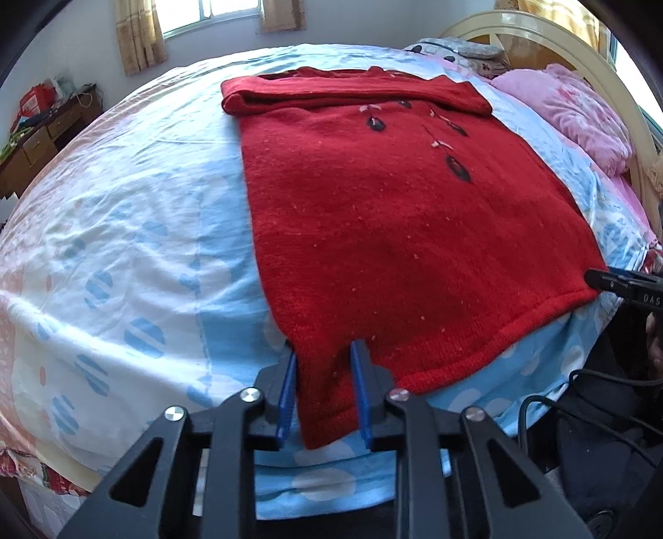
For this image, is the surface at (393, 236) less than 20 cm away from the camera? yes
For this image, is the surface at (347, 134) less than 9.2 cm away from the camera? no
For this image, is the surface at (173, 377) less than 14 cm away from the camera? yes
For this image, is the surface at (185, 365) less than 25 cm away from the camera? yes
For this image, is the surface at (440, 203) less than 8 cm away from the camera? no
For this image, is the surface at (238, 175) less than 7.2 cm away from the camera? no
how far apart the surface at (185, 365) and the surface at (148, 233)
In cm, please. 9.7 cm
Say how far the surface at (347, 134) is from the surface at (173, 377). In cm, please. 21.5 cm
